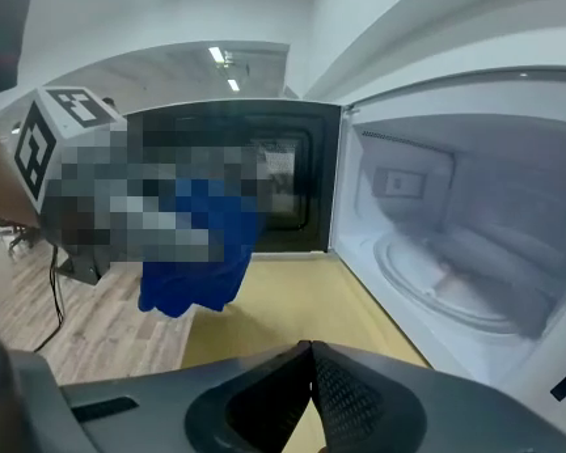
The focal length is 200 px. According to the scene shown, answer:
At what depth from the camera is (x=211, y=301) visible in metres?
0.193

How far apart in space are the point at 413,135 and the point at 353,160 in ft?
0.366

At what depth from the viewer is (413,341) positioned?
15.2 centimetres

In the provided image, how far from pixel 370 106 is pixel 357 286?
0.246 meters

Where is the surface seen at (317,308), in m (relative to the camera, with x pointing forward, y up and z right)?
(0.237, -0.105, 0.043)

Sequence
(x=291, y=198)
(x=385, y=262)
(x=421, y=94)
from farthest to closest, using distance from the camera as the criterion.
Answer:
(x=291, y=198)
(x=385, y=262)
(x=421, y=94)

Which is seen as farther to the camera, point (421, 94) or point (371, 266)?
point (371, 266)

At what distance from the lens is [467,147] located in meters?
0.253

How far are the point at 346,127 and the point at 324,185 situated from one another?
9.3cm

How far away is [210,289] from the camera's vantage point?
7.29 inches

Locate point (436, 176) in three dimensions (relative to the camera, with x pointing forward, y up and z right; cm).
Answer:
(32.9, 11.1, 31.0)

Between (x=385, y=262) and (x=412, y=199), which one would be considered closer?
(x=385, y=262)

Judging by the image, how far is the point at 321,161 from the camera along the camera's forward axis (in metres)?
0.288

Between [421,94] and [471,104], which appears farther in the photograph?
[421,94]

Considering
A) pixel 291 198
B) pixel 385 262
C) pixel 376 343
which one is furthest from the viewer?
pixel 291 198

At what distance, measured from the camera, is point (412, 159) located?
30.4cm

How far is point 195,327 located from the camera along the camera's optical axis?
0.209 meters

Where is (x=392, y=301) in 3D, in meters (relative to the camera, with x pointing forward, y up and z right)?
(0.190, -0.084, 0.122)

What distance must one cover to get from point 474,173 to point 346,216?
282mm

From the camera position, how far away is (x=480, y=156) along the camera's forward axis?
255 mm

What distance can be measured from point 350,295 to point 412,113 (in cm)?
23.2

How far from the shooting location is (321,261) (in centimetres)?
34.0

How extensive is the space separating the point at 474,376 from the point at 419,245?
23.3cm
